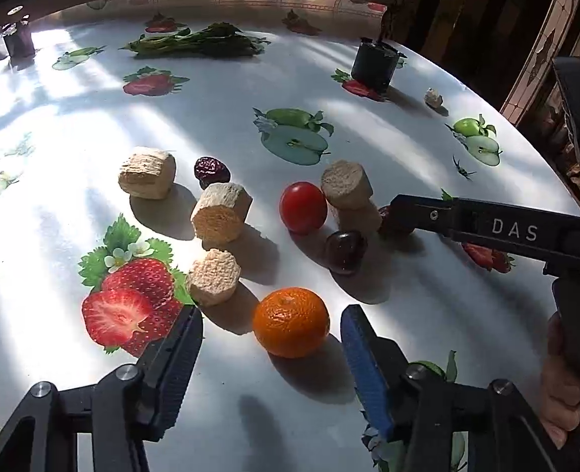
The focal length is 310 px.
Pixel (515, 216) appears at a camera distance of 3.8 inches.
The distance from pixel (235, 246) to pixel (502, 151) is 14.6 inches.
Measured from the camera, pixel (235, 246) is 7.2 inches away.
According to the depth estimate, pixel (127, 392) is 2.6 inches from the camera.
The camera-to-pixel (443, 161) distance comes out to 11.8 inches.
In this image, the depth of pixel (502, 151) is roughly 13.0 inches.
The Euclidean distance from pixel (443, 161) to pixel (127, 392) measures 13.2 inches.
